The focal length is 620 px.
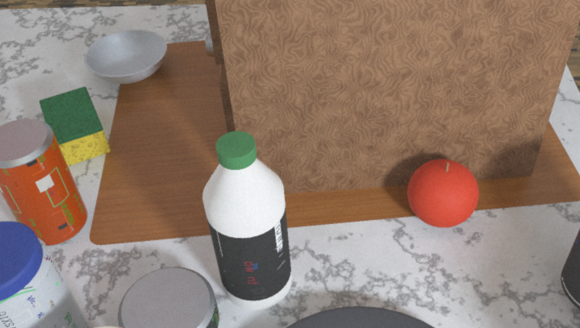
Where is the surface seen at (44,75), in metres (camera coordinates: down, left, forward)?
(-0.122, 0.337, 0.857)

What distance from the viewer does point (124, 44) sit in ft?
2.862

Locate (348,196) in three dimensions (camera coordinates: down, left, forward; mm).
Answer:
(35, -62, 666)

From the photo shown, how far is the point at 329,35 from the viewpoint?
0.534 metres

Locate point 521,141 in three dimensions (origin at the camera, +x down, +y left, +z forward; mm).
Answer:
(-23, -237, 634)

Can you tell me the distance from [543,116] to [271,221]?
303mm

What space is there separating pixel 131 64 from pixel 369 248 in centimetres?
44.1

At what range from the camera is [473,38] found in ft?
1.782

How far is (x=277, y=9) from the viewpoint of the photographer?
20.25 inches

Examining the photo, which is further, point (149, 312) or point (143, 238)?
point (143, 238)

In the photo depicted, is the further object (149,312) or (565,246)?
(565,246)

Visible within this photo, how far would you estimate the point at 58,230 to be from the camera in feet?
2.048

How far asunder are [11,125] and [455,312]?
1.470 ft

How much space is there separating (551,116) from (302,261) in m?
0.360

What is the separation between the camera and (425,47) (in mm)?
547

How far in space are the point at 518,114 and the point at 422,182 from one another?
0.386 feet

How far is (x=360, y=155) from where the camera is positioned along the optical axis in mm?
637

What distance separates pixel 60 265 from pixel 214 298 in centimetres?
18.0

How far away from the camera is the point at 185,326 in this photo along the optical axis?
0.525 meters

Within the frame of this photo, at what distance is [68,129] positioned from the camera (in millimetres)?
708
